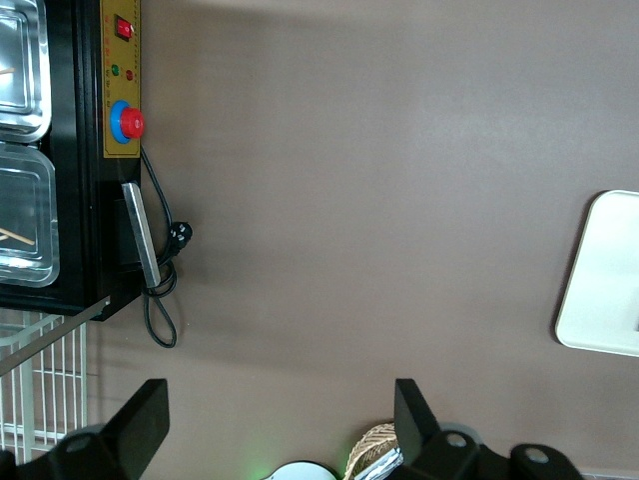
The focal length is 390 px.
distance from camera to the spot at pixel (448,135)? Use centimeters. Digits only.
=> 56.7
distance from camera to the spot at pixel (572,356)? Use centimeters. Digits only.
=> 62.8
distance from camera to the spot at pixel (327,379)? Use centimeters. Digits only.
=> 66.6
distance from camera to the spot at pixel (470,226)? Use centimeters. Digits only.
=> 59.3
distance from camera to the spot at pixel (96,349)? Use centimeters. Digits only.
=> 69.2
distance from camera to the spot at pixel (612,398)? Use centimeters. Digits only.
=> 63.7
